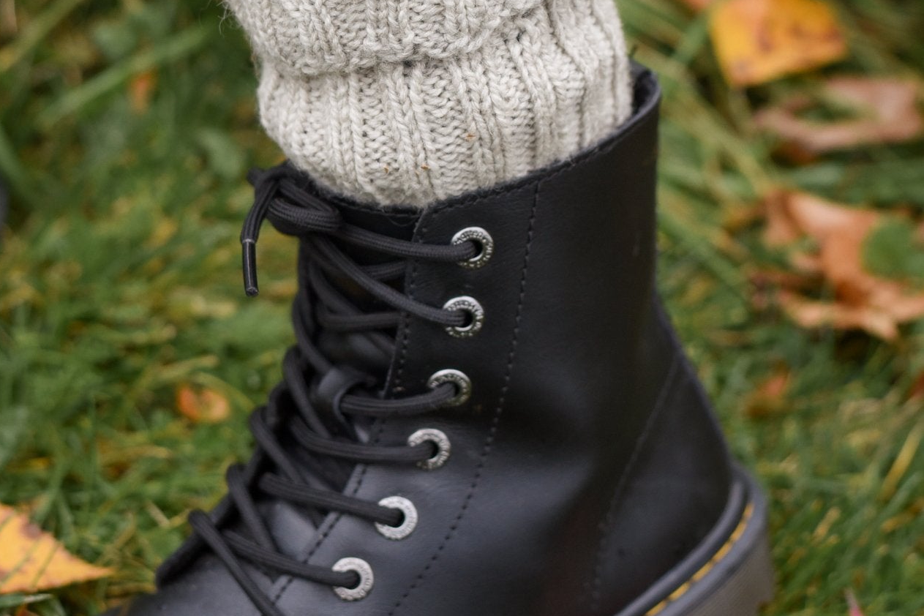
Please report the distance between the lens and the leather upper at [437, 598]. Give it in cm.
55.8 cm
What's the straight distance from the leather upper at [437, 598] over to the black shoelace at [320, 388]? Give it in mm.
67 mm
